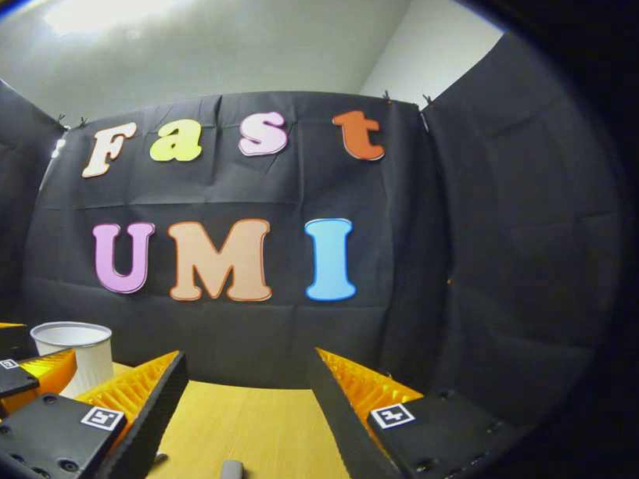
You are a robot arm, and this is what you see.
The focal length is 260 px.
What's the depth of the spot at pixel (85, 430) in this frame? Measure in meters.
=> 0.029 m
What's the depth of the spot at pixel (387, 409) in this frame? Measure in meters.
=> 0.072 m
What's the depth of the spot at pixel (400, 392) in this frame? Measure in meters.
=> 0.094 m
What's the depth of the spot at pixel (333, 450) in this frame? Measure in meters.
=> 0.320 m
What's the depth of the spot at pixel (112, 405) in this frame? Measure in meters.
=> 0.055 m
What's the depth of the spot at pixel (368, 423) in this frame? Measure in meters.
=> 0.069 m
